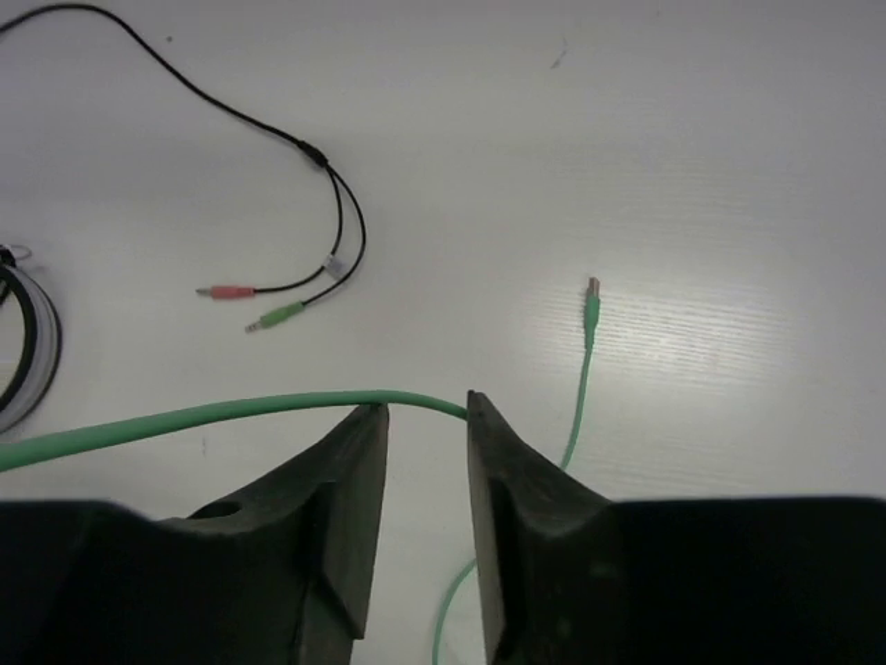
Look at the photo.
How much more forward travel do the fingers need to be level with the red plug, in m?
Around 0.21 m to go.
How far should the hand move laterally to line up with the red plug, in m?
My estimate is 0.17 m to the left.
